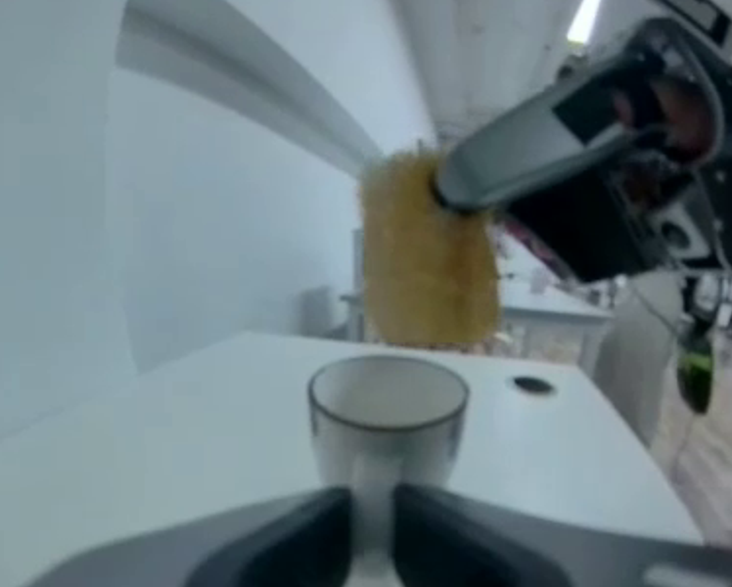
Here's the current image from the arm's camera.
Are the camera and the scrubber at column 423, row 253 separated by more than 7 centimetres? Yes
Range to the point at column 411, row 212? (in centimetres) It's about 11.7 centimetres away.
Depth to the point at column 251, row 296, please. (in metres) Roughly 0.847 metres from the viewpoint.
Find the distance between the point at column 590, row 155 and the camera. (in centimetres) It's roughly 8.6 centimetres from the lens.
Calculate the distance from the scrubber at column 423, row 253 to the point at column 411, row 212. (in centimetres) The distance is about 1.7 centimetres.
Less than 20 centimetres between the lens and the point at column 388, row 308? Yes
